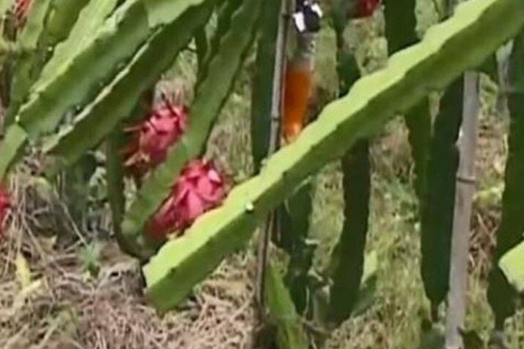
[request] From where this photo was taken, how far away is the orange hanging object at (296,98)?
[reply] Around 332 cm.
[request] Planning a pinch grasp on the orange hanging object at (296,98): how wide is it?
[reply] Around 4 cm.
